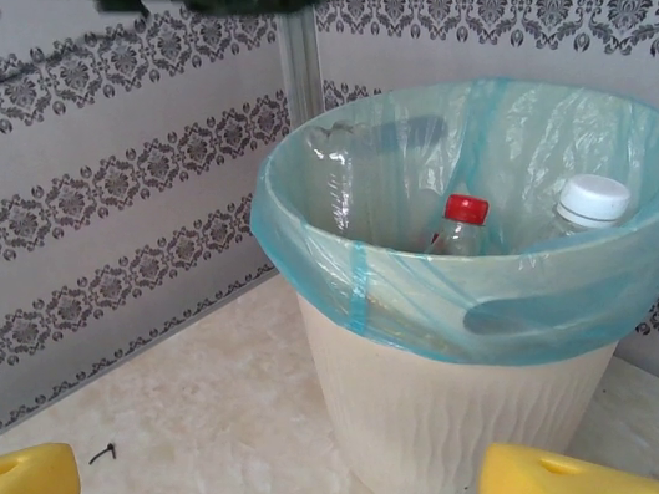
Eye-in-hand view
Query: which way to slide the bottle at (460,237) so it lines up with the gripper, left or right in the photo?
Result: left
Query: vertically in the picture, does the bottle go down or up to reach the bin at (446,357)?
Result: down
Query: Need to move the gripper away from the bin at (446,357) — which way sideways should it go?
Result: left
